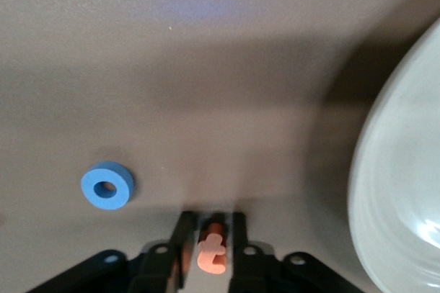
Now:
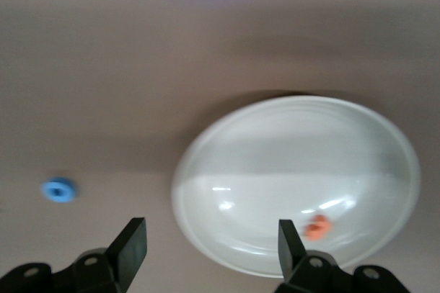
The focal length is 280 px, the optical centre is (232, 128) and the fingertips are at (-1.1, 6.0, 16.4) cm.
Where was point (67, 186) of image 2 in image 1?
[121, 178]
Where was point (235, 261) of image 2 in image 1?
out of view
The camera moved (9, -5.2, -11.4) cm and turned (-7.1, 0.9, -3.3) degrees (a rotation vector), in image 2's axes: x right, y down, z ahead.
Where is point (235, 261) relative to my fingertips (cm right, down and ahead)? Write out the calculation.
In image 1: out of view, so can't triangulate
Depth ~ 27.6 cm
Right of the camera ~ 0.3 cm
Down from the camera ~ 13.3 cm
From the fingertips = (right, down, depth) - fingertips = (0.3, 13.3, 27.6) - (-1.1, 6.0, 16.4) = (1.4, 7.3, 11.2) cm
Would closing now pinch that exact spot? no
